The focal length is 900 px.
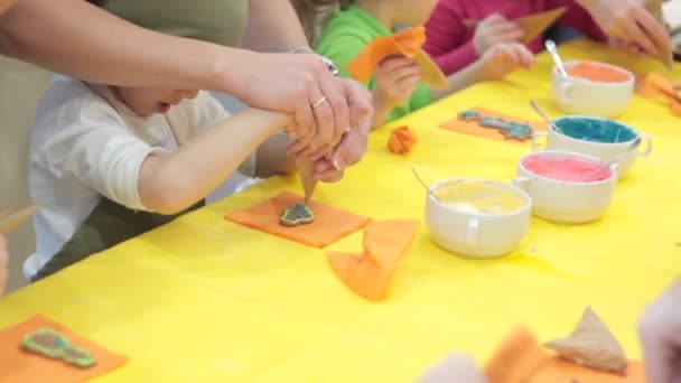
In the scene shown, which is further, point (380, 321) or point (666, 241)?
point (666, 241)

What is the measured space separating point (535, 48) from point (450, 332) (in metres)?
1.47

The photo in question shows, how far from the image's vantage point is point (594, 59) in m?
1.87

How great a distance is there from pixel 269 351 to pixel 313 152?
0.38 m

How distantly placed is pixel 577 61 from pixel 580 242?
78 cm

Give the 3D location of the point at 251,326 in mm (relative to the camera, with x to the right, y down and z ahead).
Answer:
(-84, 127, 843)

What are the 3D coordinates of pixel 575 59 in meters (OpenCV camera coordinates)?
(0.49, -0.27, 1.87)

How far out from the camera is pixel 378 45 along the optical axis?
4.40 ft

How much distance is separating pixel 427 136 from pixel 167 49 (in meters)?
0.50

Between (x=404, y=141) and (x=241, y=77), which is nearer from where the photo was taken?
(x=241, y=77)

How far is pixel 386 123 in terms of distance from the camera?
1.51 m

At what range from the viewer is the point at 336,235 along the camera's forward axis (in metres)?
1.04

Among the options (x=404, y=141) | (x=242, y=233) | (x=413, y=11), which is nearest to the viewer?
(x=242, y=233)

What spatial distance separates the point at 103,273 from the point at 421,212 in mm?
407

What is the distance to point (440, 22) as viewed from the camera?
222 cm

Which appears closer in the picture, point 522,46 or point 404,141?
point 404,141

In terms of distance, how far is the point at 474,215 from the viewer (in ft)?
3.24

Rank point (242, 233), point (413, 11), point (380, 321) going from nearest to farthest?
point (380, 321) → point (242, 233) → point (413, 11)

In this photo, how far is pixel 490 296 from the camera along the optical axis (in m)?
0.93

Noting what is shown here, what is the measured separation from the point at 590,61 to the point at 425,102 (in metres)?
0.35

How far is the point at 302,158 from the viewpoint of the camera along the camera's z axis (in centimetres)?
114

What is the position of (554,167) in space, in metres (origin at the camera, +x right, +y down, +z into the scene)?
(0.28, -0.03, 1.17)

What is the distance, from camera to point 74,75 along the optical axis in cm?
104
